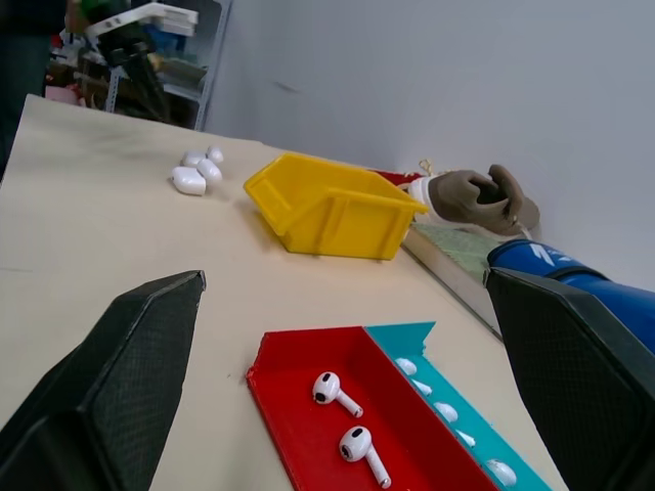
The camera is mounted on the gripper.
How far back from the lens is point (38, 54)?
0.853 m
Compute the depth of point (321, 178) in camera coordinates.
0.519 m
Report the depth value at point (422, 464).
0.222 m
Say the depth of point (296, 391).
0.245 m
I need the actual distance from point (296, 391) to point (522, 365), not the on-screen one.
0.181 m
